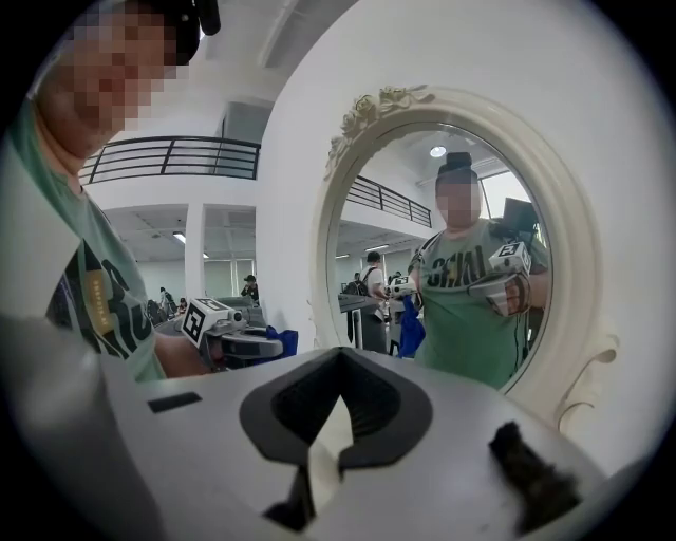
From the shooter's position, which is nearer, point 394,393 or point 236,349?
point 394,393

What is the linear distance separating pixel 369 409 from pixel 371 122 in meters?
0.405

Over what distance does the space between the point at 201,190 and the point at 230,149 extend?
40.70 inches

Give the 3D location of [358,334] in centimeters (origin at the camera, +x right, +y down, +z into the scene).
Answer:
(11.4, 44.3, 102.2)

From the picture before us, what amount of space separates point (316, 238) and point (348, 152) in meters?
0.236

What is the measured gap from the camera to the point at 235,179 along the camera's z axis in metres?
2.067

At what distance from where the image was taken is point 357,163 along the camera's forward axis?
339mm

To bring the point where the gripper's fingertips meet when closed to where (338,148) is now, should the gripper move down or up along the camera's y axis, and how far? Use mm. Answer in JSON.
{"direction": "up", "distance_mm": 334}

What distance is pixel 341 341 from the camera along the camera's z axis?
42.9 cm

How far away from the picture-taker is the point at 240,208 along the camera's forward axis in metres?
2.197

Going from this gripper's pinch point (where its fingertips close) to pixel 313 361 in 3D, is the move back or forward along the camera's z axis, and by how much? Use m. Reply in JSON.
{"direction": "back", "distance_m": 0.024}

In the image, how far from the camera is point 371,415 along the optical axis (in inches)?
2.79

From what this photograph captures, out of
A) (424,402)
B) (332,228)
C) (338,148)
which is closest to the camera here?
(424,402)

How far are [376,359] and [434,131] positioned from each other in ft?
1.153

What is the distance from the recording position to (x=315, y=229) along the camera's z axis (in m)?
0.443

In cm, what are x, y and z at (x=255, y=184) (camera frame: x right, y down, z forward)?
(-139.0, -135.5, 220.3)

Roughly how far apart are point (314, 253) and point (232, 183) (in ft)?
8.625

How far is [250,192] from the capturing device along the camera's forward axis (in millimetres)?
2172

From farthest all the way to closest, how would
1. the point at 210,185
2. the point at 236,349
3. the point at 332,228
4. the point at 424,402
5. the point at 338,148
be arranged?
1. the point at 210,185
2. the point at 332,228
3. the point at 338,148
4. the point at 236,349
5. the point at 424,402

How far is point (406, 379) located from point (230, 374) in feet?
0.272

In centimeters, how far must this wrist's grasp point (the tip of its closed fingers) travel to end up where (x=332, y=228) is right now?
38.0

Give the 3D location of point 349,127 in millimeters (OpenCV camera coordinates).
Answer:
(16, -304, 276)

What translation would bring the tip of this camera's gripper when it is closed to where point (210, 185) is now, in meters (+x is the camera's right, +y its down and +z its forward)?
(-2.013, -1.338, 1.779)

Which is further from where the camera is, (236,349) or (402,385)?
(236,349)

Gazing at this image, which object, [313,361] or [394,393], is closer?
[394,393]

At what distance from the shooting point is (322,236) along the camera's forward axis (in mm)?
445

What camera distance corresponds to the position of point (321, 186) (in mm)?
400
